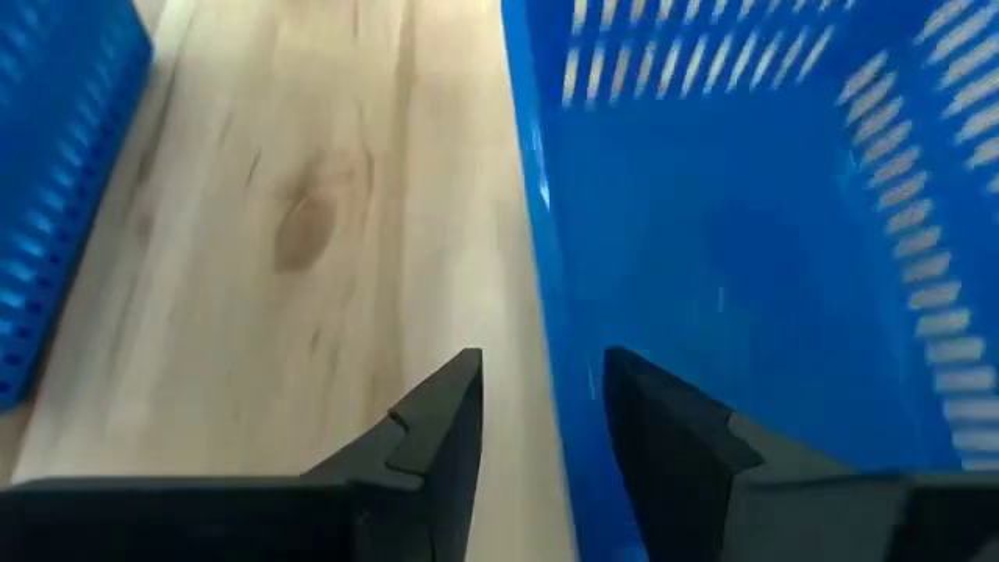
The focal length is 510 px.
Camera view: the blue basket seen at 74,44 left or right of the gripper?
left
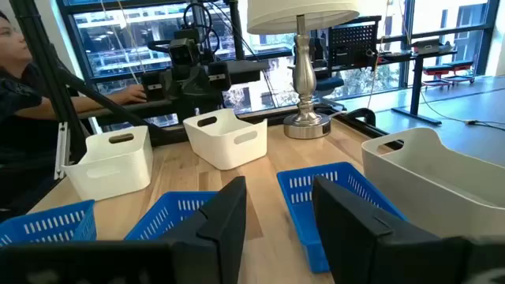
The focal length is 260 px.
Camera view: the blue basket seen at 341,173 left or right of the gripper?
right
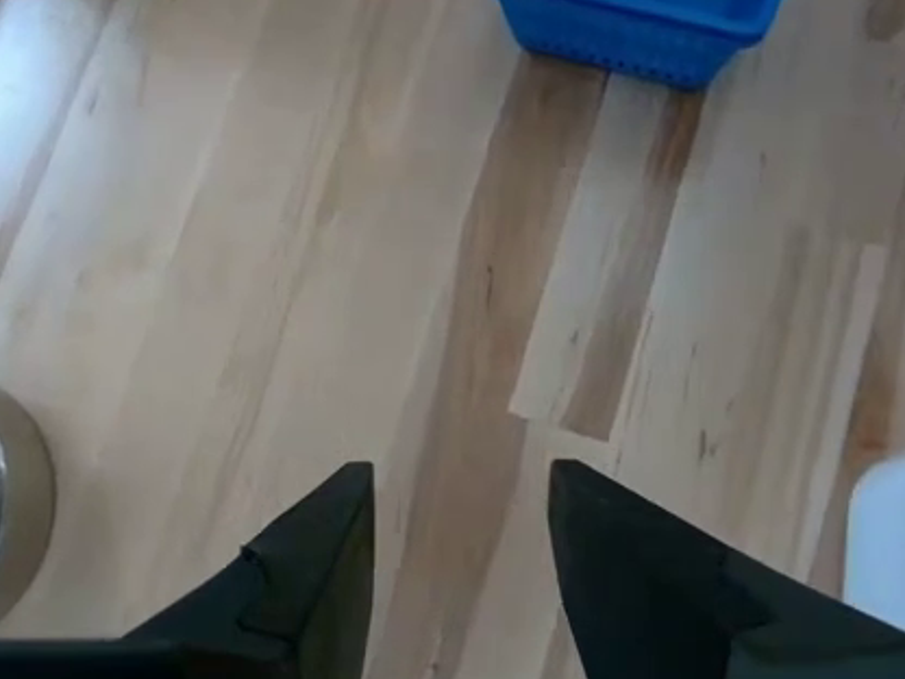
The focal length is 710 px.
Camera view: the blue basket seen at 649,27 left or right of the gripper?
right
